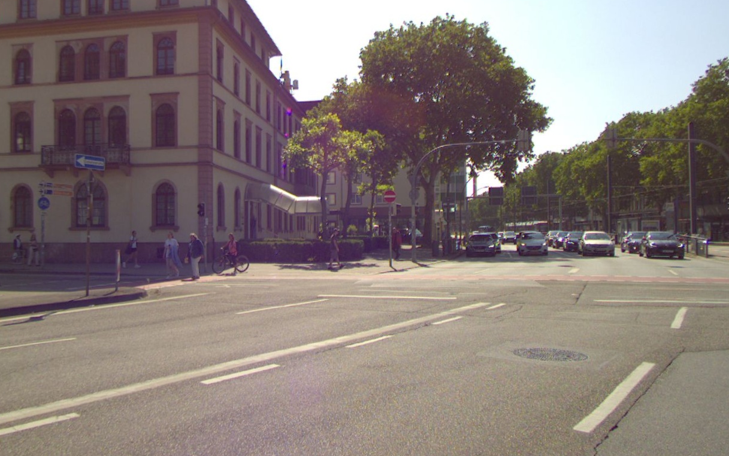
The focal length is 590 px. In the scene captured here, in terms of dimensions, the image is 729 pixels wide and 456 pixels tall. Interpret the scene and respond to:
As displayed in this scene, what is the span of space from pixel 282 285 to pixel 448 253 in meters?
21.5

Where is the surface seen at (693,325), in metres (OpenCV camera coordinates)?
(4.88, 1.40, 9.83)

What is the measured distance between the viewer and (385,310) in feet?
37.7

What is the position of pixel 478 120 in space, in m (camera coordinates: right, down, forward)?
(8.53, -7.94, 47.25)

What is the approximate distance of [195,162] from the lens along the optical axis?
30.3 m

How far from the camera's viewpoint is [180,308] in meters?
11.8

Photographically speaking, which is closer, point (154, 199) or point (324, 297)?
point (324, 297)

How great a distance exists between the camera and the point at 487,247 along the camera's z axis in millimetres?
38811

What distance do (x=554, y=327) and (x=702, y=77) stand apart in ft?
256

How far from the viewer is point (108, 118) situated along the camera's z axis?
30.9m

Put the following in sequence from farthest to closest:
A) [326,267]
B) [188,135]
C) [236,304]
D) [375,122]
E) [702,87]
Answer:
[702,87] → [375,122] → [188,135] → [326,267] → [236,304]

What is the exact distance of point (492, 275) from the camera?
67.9 feet

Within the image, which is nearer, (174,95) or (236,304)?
(236,304)

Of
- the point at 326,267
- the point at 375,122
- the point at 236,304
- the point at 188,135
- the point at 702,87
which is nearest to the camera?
the point at 236,304

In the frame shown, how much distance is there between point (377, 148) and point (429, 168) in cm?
2051

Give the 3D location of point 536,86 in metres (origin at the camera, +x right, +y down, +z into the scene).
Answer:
(12.93, -10.43, 47.96)

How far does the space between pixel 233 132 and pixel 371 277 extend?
18.2 metres

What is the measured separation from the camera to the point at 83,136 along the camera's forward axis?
31.1 metres

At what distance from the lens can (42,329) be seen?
30.1 ft

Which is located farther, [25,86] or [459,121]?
[459,121]

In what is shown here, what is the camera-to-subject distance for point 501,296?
46.3 feet

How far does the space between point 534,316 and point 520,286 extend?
6.20 meters

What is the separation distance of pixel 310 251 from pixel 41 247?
15.1 m
